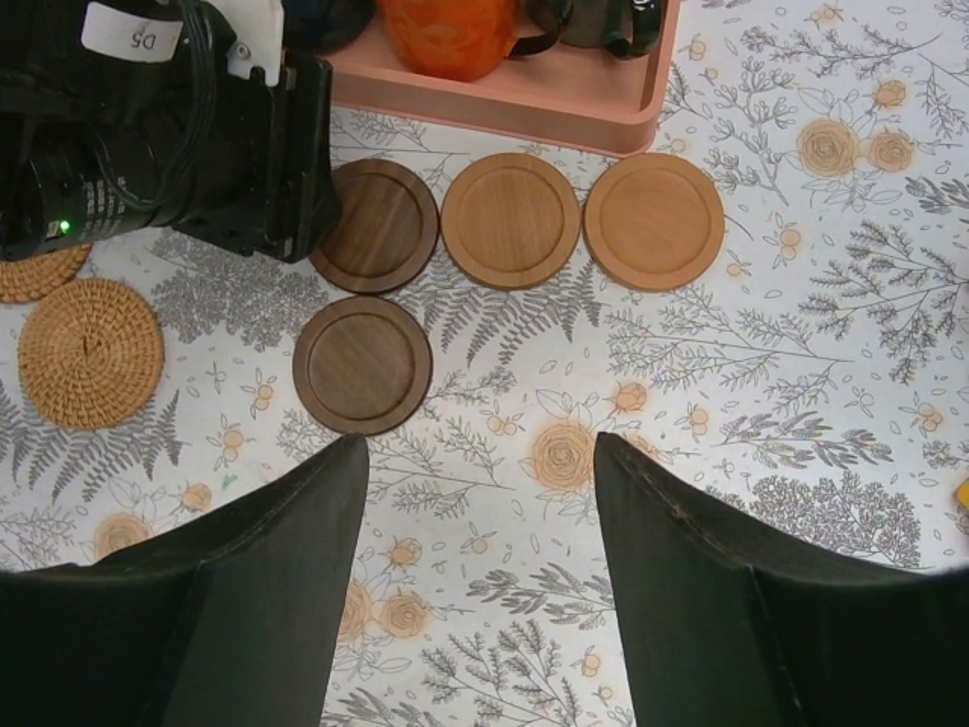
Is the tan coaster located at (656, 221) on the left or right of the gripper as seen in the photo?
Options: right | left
right
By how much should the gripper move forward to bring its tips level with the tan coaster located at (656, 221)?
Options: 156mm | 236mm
236mm
